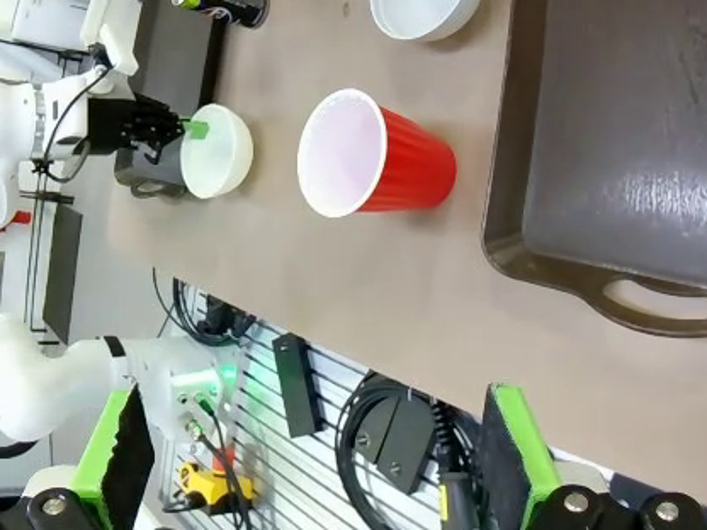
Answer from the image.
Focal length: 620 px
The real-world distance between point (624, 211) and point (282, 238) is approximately 39.1 cm.
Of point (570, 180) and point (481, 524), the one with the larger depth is point (481, 524).
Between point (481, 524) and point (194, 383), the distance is 54.3 cm.
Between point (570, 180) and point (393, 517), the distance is 50.2 cm.
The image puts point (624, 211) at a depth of 40.4 cm.
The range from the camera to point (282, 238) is 68.7 cm.
